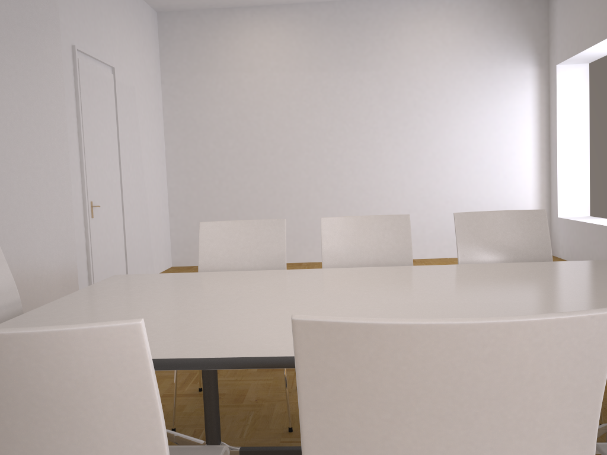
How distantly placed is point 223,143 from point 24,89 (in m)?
3.58

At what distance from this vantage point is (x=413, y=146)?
706cm

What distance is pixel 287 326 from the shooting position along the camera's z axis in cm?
148

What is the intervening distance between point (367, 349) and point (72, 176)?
4.54m

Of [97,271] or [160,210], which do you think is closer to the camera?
[97,271]

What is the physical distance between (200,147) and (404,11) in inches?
130

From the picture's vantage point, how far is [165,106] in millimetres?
7249

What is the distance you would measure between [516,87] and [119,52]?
16.3 ft

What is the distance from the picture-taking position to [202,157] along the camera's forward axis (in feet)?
23.8

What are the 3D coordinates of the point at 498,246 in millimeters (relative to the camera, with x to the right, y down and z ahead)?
(1014, 154, 2730)

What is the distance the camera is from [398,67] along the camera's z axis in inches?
276

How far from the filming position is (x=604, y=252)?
560cm

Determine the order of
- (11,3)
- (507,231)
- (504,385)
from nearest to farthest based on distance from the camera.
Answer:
(504,385)
(507,231)
(11,3)

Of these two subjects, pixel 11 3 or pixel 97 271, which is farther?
pixel 97 271

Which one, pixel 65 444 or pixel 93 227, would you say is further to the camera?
pixel 93 227

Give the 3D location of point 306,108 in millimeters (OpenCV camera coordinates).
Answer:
(36, -1469, 7120)

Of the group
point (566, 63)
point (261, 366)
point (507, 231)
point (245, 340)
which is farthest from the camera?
point (566, 63)

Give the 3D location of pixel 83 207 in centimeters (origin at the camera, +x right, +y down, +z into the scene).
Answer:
(-205, -8, 491)

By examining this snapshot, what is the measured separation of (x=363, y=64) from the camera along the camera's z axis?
7030mm

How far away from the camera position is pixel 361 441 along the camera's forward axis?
839mm

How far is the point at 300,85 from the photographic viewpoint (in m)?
7.10

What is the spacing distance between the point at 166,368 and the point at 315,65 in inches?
249

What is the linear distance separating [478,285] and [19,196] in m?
3.17
